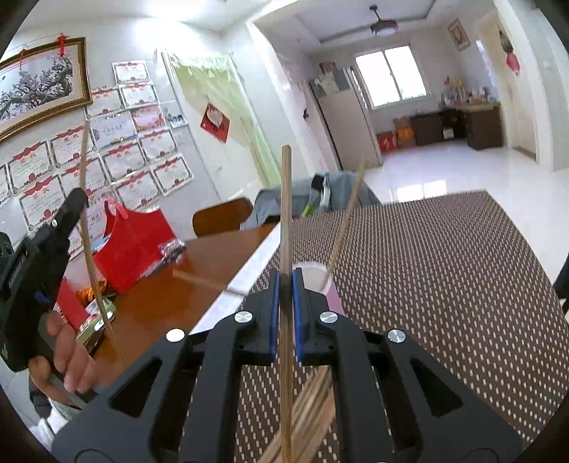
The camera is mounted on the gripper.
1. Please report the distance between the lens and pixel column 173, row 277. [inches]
25.3 in
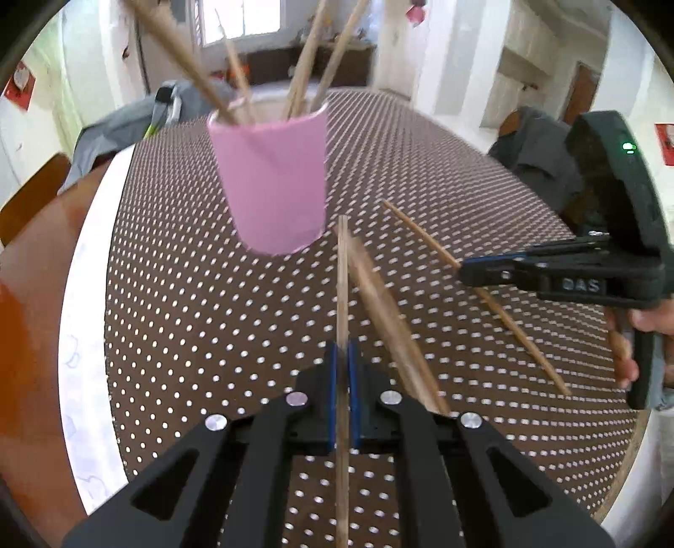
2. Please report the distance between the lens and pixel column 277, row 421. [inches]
2.5 in
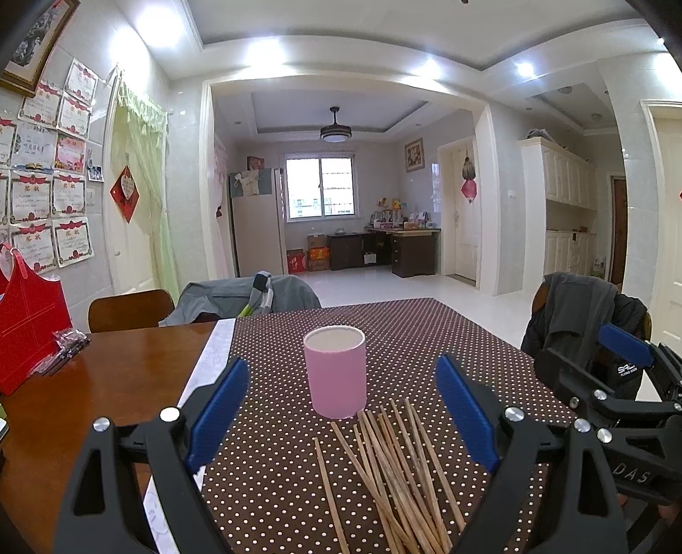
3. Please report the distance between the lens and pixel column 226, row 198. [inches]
127.5 in
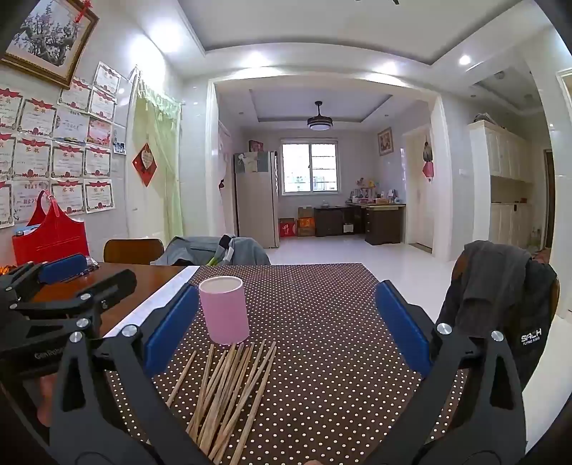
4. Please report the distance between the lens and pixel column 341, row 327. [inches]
14.9 in
